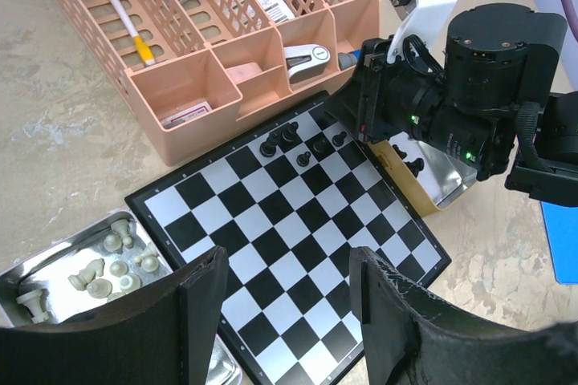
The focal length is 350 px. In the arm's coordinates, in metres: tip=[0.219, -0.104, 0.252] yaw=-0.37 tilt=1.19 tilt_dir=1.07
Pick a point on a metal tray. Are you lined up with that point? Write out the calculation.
Metal tray: at (39, 273)
Where the gripper would land if lowered straight down: (230, 291)
Error right in the picture ≈ -0.171 m
Error up in the picture ≈ 0.011 m
Picture right, in the arm's axes = (cos(yaw), sin(yaw)) = (cos(-0.37), sin(-0.37)) = (0.932, -0.362)
Picture up, in the arm's axes = (-sin(yaw), cos(yaw)) = (0.362, 0.932)
Move = error right · picture right + error up · picture up = -0.171 · (0.932, -0.362) + 0.011 · (0.362, 0.932) = (-0.155, 0.072) m
New position = tip + move = (0.219, -0.104) + (-0.155, 0.072) = (0.064, -0.032) m
Distance to move = √((-0.155)² + 0.072²) = 0.171 m
Lined up (within 0.02 m)? 0.171 ≥ 0.02, so no
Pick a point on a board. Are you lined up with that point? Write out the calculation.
Board: at (287, 214)
Where the gripper would land if lowered straight down: (230, 291)
Error right in the picture ≈ 0.057 m
Error up in the picture ≈ 0.086 m
Picture right, in the arm's axes = (cos(yaw), sin(yaw)) = (cos(-0.37), sin(-0.37)) = (0.932, -0.362)
Picture up, in the arm's axes = (-sin(yaw), cos(yaw)) = (0.362, 0.932)
Move = error right · picture right + error up · picture up = 0.057 · (0.932, -0.362) + 0.086 · (0.362, 0.932) = (0.084, 0.060) m
New position = tip + move = (0.219, -0.104) + (0.084, 0.060) = (0.303, -0.044) m
Distance to move = √(0.084² + 0.060²) = 0.103 m
Lined up (within 0.02 m)? 0.103 ≥ 0.02, so no
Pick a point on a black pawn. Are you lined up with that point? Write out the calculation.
Black pawn: at (304, 158)
Where the gripper would land if lowered straight down: (230, 291)
Error right in the picture ≈ 0.071 m
Error up in the picture ≈ 0.153 m
Picture right, in the arm's axes = (cos(yaw), sin(yaw)) = (cos(-0.37), sin(-0.37)) = (0.932, -0.362)
Picture up, in the arm's axes = (-sin(yaw), cos(yaw)) = (0.362, 0.932)
Move = error right · picture right + error up · picture up = 0.071 · (0.932, -0.362) + 0.153 · (0.362, 0.932) = (0.122, 0.117) m
New position = tip + move = (0.219, -0.104) + (0.122, 0.117) = (0.341, 0.013) m
Distance to move = √(0.122² + 0.117²) = 0.169 m
Lined up (within 0.02 m)? 0.169 ≥ 0.02, so no
